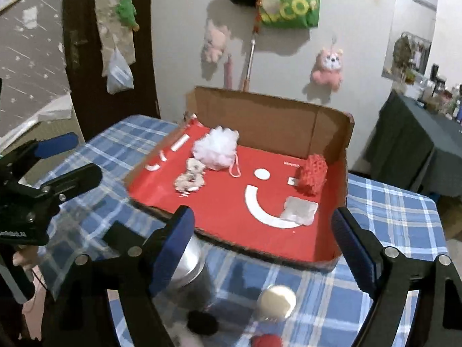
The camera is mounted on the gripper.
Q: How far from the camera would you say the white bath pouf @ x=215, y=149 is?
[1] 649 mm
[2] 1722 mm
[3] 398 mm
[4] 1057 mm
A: 3
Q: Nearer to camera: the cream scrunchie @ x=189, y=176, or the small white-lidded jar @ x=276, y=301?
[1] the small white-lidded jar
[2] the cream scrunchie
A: 1
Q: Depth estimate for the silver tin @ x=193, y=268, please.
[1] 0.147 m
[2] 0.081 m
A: 1
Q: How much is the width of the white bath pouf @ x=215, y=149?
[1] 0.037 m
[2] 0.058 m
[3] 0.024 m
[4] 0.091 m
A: 4
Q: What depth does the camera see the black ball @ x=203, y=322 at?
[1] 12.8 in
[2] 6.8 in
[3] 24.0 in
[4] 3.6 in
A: 2
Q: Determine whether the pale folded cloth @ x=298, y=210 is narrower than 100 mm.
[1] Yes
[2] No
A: 1
